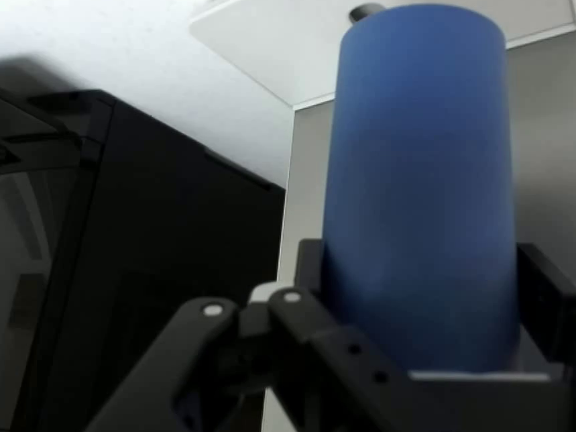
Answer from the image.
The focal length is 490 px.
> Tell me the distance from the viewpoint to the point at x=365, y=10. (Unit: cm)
~23.7 cm
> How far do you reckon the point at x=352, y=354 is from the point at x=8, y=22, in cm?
~32.3 cm
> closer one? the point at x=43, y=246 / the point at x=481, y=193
the point at x=481, y=193
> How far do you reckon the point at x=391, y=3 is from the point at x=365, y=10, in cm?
~1.3 cm
